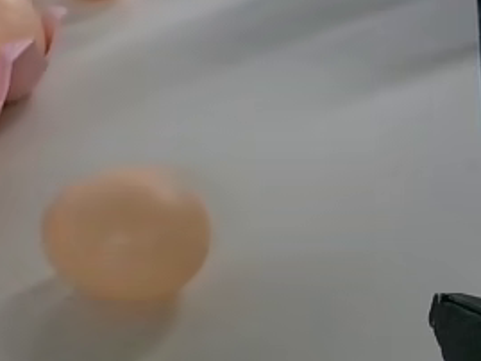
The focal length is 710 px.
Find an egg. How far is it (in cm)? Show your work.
Position in the image: (126, 233)
Endpoints: (42, 235), (210, 235)
Span in the image = 210 - 42 = 168 px
Physical span ≈ 4.6 cm
Depth = focal length × physical span / span in the image = 710 × 4.6 / 168 = 19.4 cm
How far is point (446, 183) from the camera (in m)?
0.233
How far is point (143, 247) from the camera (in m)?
0.184
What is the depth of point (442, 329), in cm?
10.3
